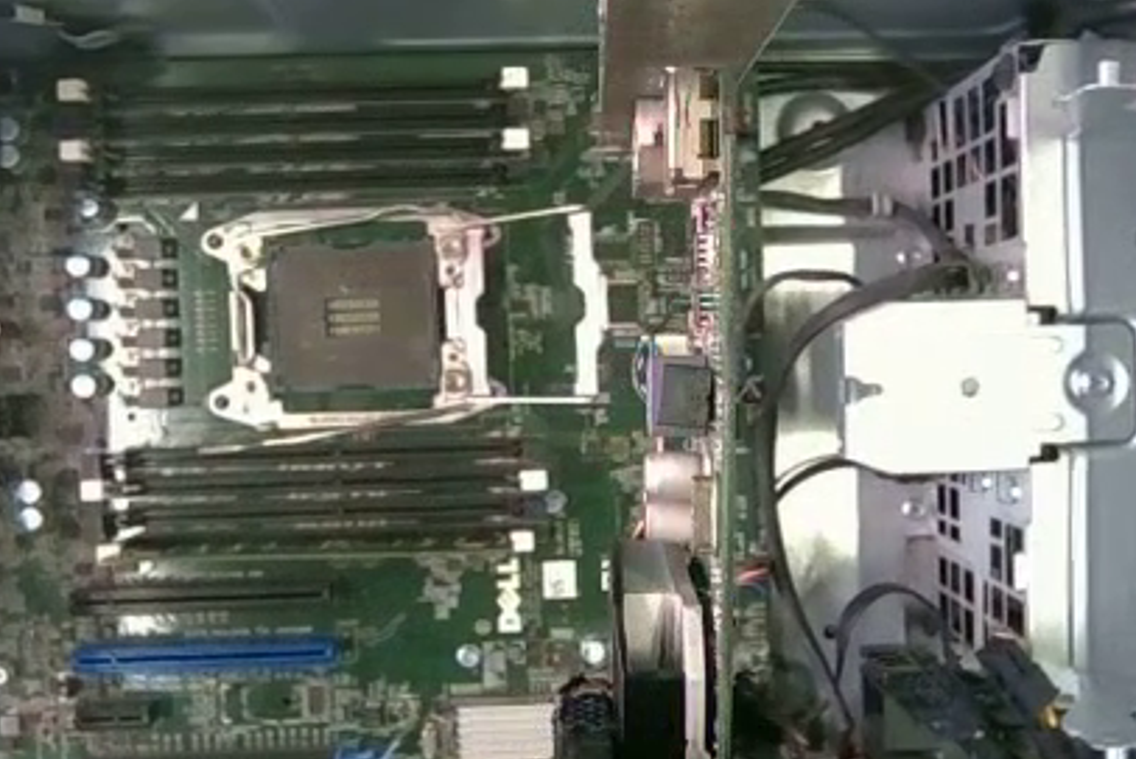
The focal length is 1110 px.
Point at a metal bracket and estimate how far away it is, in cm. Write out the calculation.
Location: (963, 387)
Edges: (990, 301), (990, 469)
Span in the image = 469 - 301 = 168 px
Real span ≈ 4.8 cm
Distance = focal length · real span / span in the image = 1110 · 4.8 / 168 = 31.7 cm
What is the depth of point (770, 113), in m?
0.399
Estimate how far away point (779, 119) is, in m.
0.400
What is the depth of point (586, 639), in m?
0.390
